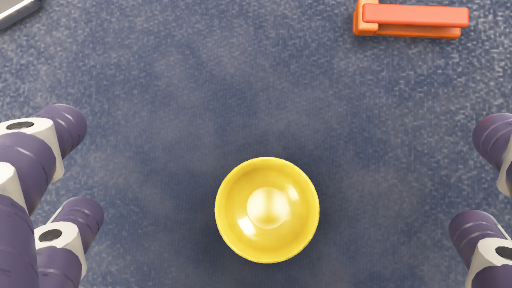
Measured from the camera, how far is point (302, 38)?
320 mm

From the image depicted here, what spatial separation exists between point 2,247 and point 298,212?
0.23 m

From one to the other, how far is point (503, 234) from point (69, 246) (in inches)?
8.78

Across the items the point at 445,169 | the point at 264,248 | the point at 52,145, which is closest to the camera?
the point at 52,145

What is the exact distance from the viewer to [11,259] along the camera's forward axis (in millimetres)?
79

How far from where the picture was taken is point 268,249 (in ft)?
0.91

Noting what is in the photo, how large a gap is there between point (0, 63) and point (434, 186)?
1.348 feet

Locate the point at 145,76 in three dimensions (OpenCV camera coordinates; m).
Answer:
(-0.102, -0.062, 0.321)

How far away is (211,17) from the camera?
0.33 metres

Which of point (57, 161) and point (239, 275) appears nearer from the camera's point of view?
point (57, 161)

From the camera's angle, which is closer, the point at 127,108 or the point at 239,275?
the point at 239,275

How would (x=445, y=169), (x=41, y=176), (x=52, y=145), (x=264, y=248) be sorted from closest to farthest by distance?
(x=41, y=176) < (x=52, y=145) < (x=264, y=248) < (x=445, y=169)

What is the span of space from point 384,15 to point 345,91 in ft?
0.23

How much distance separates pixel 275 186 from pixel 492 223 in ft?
0.51

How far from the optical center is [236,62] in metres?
0.32

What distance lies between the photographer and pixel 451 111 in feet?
1.00

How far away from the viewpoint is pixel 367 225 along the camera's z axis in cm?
29.5

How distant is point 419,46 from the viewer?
316 mm

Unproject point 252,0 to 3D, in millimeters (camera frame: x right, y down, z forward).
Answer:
(-3, -135, 327)

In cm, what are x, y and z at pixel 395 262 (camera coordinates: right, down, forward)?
(11.7, 9.9, 29.0)

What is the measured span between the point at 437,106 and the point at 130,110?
0.28 m

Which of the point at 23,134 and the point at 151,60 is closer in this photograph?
the point at 23,134

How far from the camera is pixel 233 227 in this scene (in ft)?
0.93
